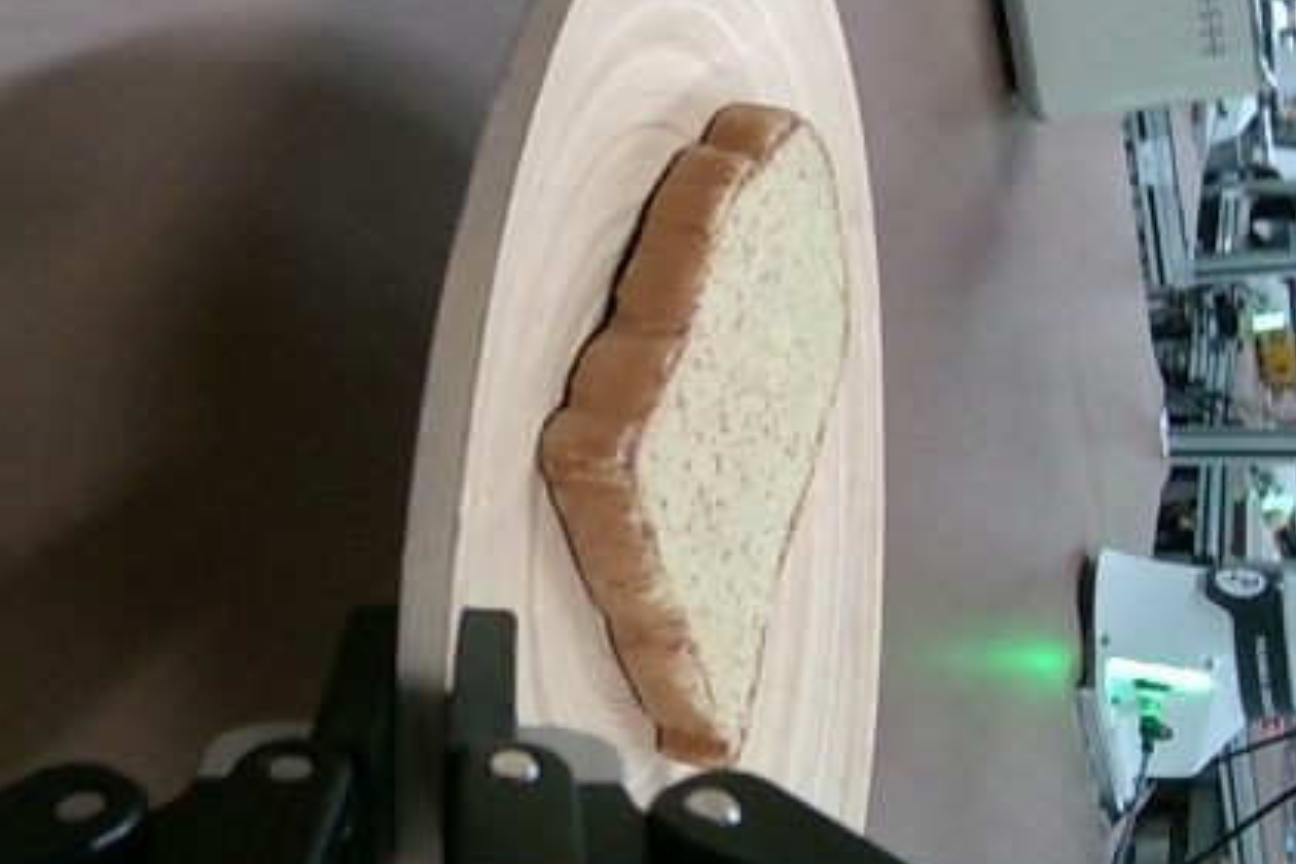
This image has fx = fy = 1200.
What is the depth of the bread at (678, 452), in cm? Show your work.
True size ≈ 12.9 cm
Endpoints: (622, 670), (768, 105)
Size in pixels = sqrt((768 - 622)^2 + (670 - 105)^2) = 584 px
Distance = focal length * true size / size in pixels = 1200 * 12.9 / 584 = 26.5 cm
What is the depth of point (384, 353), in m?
0.298
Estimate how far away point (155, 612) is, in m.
0.232
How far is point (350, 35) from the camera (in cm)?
29.9
